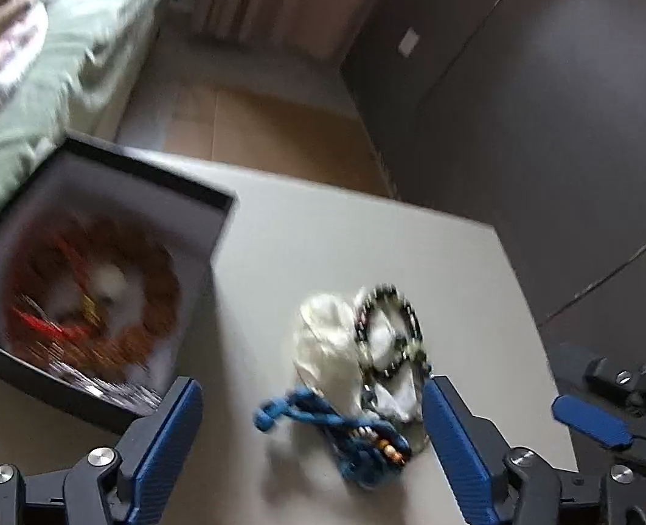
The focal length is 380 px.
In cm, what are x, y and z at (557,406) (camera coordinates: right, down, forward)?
(14.8, 8.8, 18.8)

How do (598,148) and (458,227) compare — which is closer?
(458,227)

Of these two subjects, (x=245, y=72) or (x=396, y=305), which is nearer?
(x=396, y=305)

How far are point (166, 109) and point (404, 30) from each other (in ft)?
2.787

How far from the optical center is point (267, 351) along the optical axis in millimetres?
199

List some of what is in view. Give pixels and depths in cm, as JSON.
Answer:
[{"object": "black box", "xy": [198, 207], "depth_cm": 17.7}]

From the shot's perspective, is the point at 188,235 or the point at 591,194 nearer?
the point at 188,235

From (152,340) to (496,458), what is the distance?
150 millimetres

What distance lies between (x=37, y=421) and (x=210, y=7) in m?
1.479

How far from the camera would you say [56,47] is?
28.3 centimetres

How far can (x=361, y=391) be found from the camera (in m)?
0.198

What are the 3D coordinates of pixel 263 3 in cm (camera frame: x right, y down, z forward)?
(-21.9, -100.6, 118.1)

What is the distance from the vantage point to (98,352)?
141mm

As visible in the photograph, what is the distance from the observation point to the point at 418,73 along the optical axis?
1055 millimetres

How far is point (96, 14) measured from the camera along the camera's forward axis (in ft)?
1.172

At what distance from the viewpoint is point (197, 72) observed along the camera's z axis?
1115 millimetres

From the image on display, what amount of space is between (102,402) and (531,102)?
0.889 meters

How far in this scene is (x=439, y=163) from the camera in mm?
953
